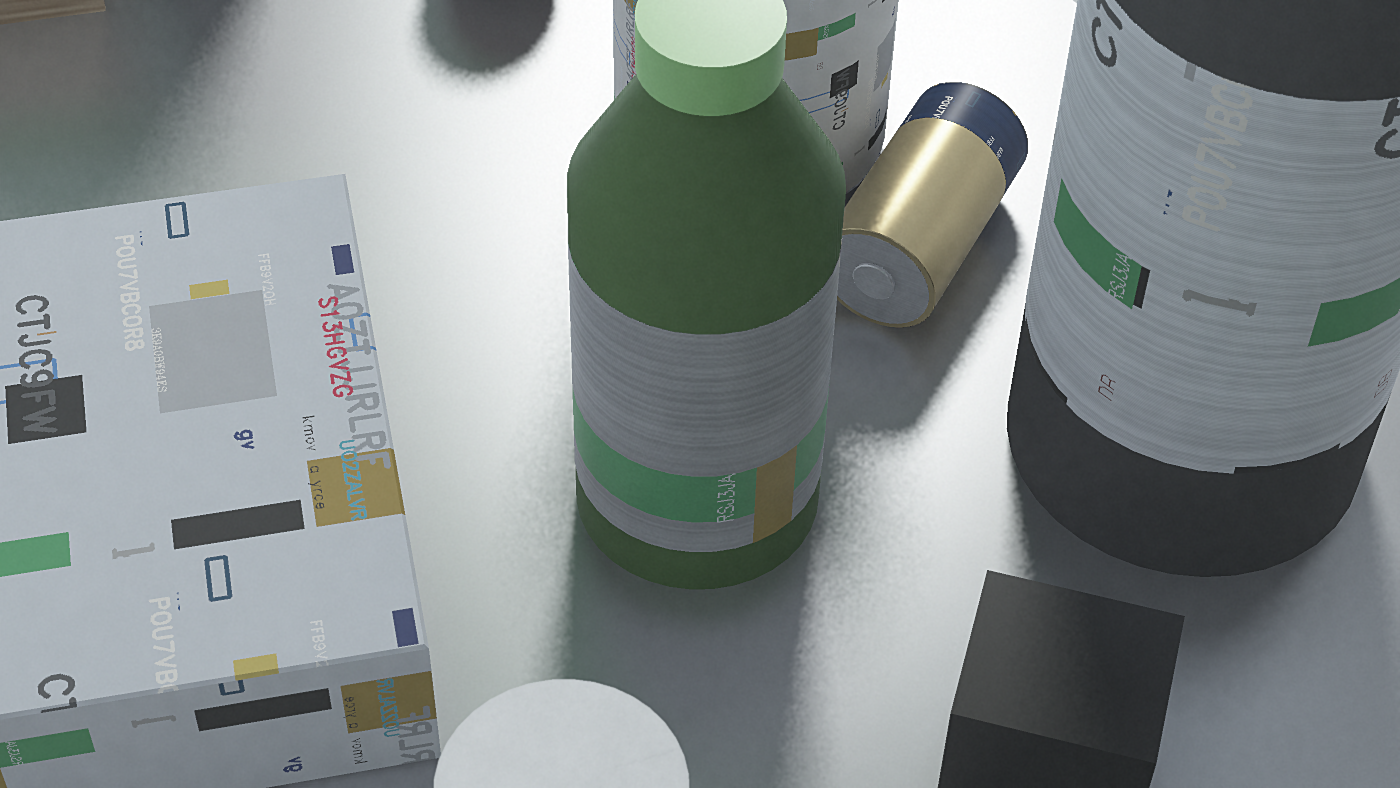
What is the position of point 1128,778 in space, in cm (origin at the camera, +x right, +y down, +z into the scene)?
(8.9, 8.0, 52.6)

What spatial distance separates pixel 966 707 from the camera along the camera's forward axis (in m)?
0.527

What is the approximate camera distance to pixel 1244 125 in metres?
0.495

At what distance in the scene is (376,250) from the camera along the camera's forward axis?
66.7 cm

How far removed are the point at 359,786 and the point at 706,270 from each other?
0.472 ft

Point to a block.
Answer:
(1059, 690)

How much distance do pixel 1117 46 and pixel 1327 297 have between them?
0.235 feet

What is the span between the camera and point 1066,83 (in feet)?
1.783

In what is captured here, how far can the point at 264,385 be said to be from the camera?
0.579 metres

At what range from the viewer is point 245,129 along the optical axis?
695 millimetres

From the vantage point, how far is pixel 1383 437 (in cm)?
63.3

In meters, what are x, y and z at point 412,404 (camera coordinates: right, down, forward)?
(-0.072, 0.003, 0.634)

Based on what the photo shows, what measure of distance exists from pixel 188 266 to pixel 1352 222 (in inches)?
10.55

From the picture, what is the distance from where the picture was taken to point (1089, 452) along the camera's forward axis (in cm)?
58.8

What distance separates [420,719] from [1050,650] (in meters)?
0.137

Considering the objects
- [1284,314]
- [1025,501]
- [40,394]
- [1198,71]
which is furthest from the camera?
[1025,501]

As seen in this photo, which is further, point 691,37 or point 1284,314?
point 1284,314

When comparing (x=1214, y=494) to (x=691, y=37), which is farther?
(x=1214, y=494)
